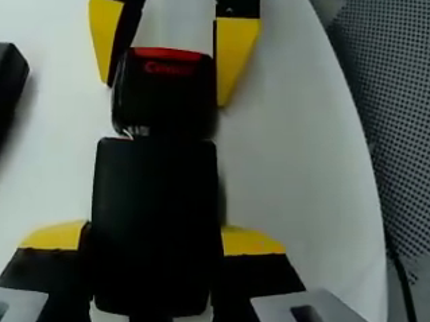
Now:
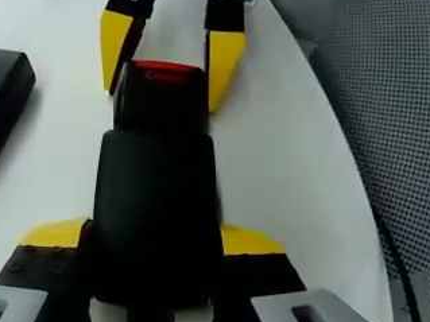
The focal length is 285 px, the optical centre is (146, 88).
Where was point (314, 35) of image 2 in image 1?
[335, 12]
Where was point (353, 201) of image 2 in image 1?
[364, 199]
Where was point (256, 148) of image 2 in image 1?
[267, 141]
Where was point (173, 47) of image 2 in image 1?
[180, 25]
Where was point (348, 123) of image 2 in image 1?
[365, 108]
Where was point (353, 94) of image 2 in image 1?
[373, 78]
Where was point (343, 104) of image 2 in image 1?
[361, 86]
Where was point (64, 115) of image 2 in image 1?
[61, 106]
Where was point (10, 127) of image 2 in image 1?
[5, 124]
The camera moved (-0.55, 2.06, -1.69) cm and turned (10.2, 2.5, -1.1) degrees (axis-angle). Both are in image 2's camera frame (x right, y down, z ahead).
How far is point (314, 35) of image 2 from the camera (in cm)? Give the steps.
Match in image 1: (335, 12)
Lens distortion: too large to triangulate
Depth ≈ 24.5 cm
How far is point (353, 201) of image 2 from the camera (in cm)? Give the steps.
Match in image 1: (364, 199)
Lens distortion: too large to triangulate
Depth ≈ 13.4 cm
